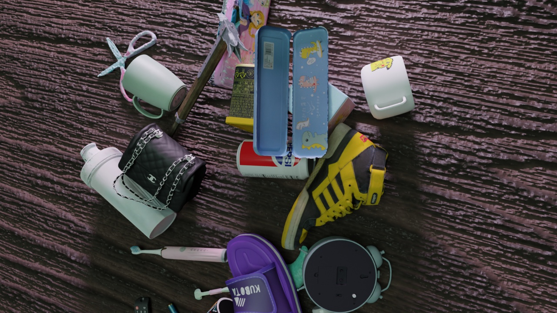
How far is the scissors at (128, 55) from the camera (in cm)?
86.9
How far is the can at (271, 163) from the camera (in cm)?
72.5
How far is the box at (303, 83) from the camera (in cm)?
63.7
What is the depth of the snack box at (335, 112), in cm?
69.1
